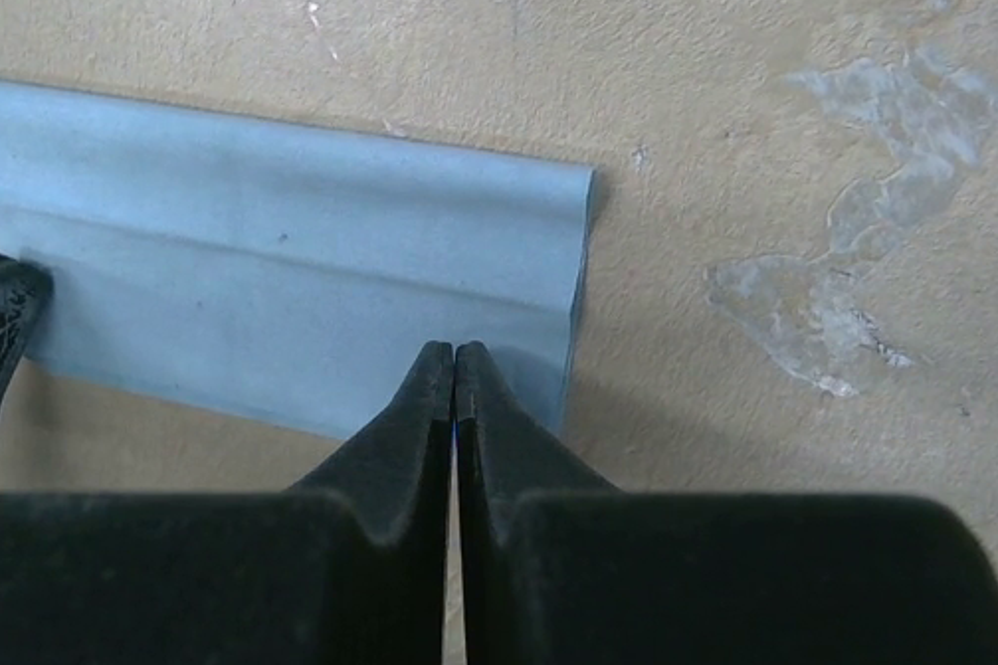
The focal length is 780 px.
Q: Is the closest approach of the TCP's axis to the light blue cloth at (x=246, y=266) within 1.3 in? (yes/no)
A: No
